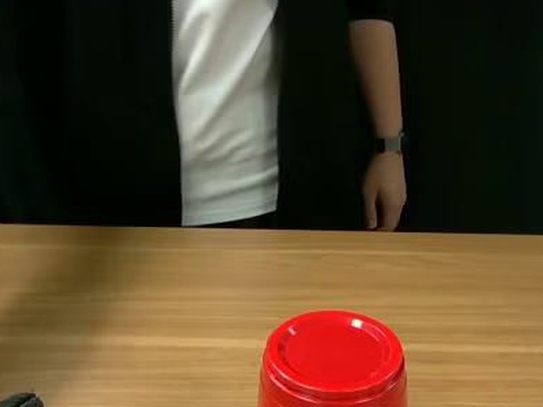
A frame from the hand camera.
(1) Between the spot at pixel x=362, y=293 and the spot at pixel x=235, y=76, what's the distance (cm)? Number only.
Solution: 30
(2) For this image, determine the depth of the spot at pixel x=362, y=293. Answer in cm. Number only.
Solution: 50
(3) Estimate depth: the spot at pixel x=235, y=76. Answer in cm. Number only.
Solution: 64
(4) In this picture, how far from the camera is the spot at pixel x=127, y=259 (cm)? Number only.
Solution: 58
